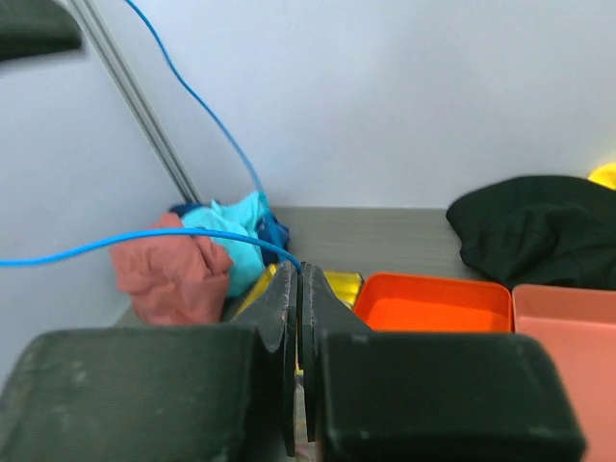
Input: How far away does pixel x=440, y=45 sit from the point where this was shot (cm)? A rough figure will do.
Output: 52 cm
Input: Which one is more distant from the lens: pixel x=295, y=282 or pixel x=117, y=222?
Output: Pixel x=117, y=222
Input: Is pixel x=79, y=49 farther from the camera than pixel x=205, y=76, or is it the other way around?
Output: Pixel x=205, y=76
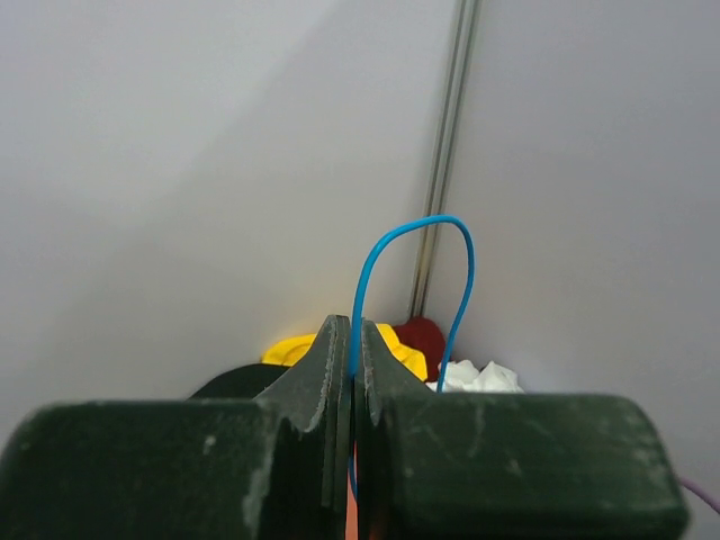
Input: How far away does pixel x=270, y=187 sit from the point where this was shot (cm)? A rough figure will do.
Output: 70 cm
Input: Which one is more distant from the lens: pixel x=423, y=307 or pixel x=314, y=48?
Output: Pixel x=423, y=307
Input: Is pixel x=149, y=356 farther from the camera than pixel x=57, y=127, or is it the other way around?
Output: Pixel x=149, y=356
